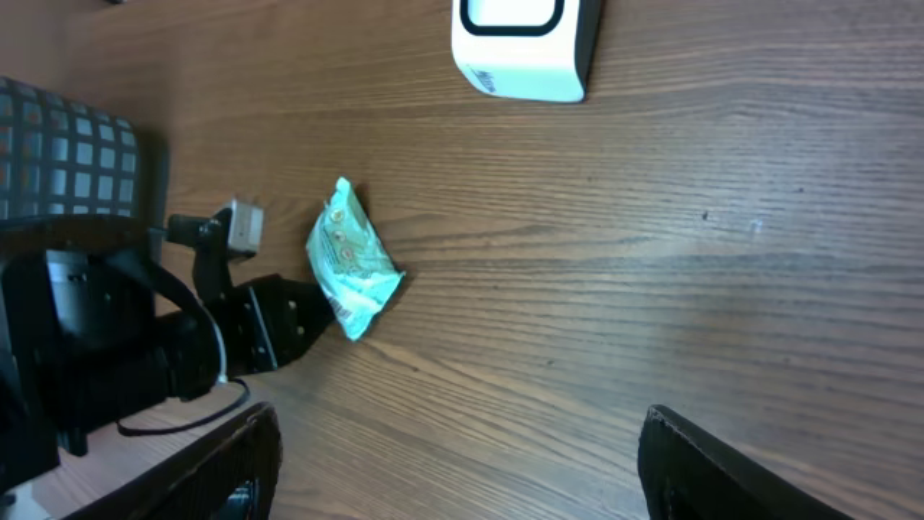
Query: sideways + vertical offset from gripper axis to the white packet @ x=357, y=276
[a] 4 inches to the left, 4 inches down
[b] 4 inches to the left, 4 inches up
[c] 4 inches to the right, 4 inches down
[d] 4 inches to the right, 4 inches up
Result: a
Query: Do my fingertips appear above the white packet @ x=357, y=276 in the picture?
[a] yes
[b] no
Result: b
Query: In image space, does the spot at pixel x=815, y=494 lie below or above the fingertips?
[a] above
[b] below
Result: b
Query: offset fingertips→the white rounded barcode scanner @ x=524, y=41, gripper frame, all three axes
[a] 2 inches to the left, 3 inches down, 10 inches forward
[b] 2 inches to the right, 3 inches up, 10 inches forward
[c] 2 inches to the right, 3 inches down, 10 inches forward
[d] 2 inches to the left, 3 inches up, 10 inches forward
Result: b
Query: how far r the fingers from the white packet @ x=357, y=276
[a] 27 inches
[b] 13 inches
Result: b
